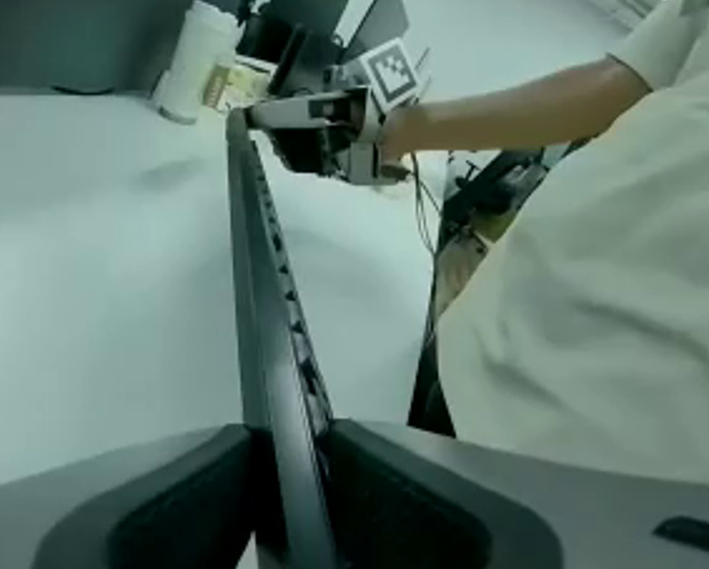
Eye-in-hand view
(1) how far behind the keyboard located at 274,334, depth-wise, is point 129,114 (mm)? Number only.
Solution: 344
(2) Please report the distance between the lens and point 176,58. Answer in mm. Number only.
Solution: 483
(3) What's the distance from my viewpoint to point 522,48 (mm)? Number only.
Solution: 3294
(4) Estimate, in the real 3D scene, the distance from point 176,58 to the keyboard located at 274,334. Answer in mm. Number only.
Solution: 568
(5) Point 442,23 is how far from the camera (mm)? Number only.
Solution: 3283
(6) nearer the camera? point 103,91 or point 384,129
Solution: point 384,129
